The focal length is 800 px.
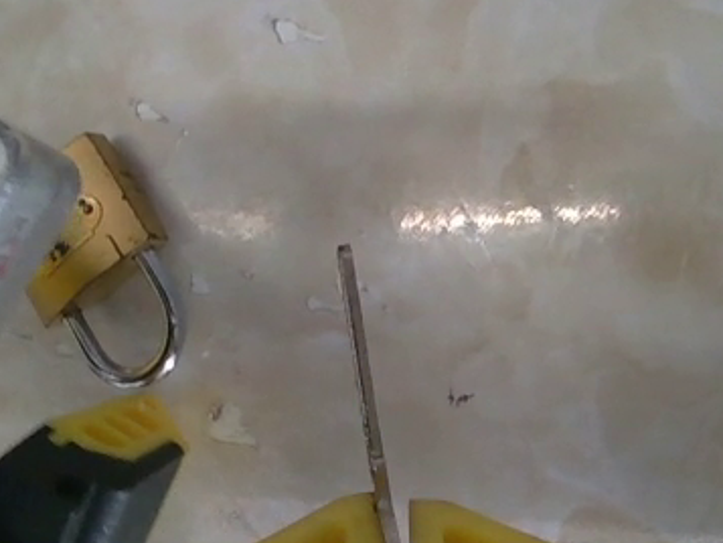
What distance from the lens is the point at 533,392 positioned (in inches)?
8.09

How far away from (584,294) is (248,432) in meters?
0.105

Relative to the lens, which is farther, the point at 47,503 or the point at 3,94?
the point at 3,94

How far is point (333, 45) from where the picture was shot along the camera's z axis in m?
0.219

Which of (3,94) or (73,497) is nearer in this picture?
(73,497)

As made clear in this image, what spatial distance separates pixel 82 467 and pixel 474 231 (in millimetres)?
109

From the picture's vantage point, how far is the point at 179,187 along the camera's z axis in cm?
23.9

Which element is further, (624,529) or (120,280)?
(120,280)

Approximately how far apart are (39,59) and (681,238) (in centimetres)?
20.1

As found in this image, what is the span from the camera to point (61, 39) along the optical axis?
0.251 metres

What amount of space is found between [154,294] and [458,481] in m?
0.106

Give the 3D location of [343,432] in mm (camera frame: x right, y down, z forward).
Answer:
(-5, 45, 225)

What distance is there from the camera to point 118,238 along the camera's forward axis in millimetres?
230

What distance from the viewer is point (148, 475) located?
0.183m

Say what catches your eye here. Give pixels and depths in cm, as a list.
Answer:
- tabletop (487,219): 20.7 cm

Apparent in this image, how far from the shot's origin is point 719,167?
18.6 centimetres

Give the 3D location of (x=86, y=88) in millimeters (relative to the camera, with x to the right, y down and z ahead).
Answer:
(-86, -57, 249)

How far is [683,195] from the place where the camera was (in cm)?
18.9
